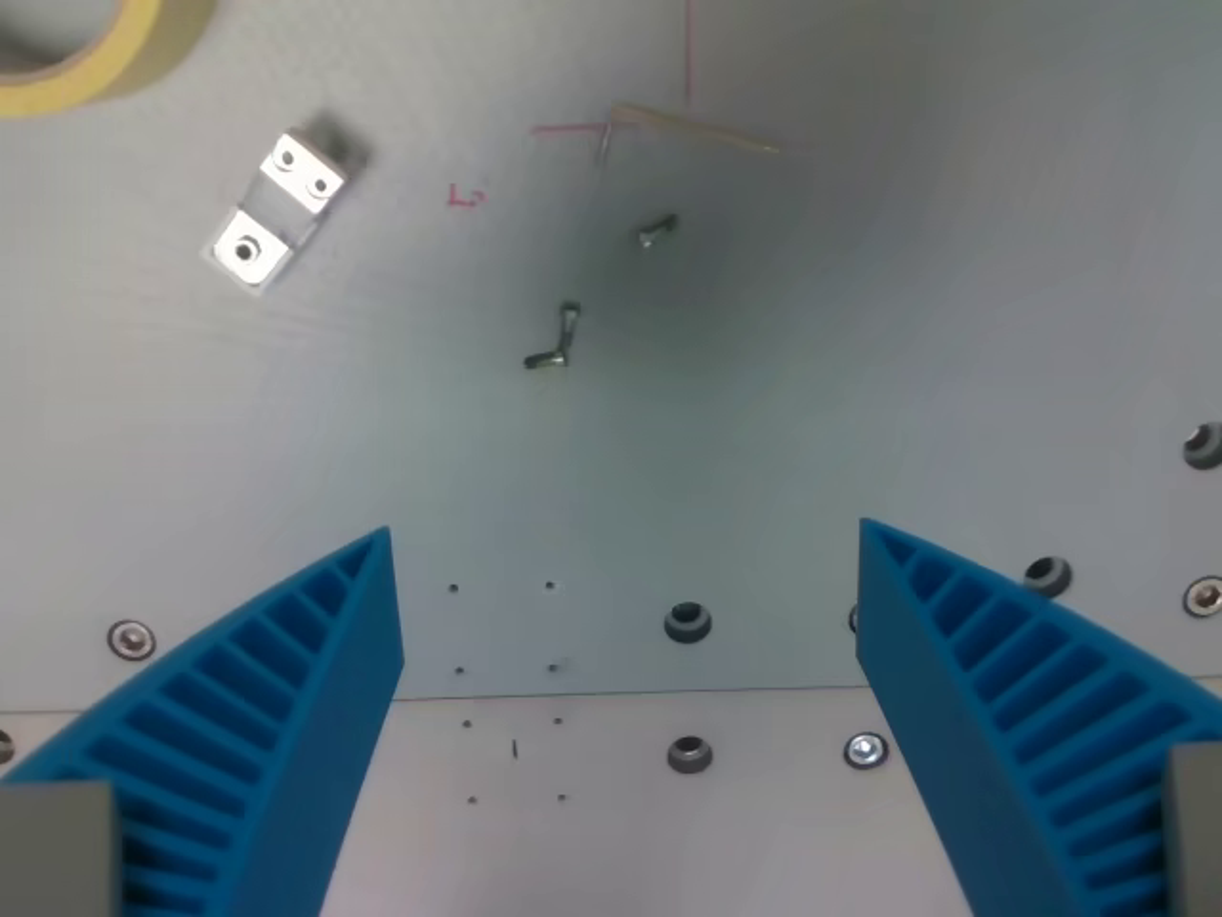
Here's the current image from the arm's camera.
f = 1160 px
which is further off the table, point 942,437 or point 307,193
point 307,193
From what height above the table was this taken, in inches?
15.3 inches
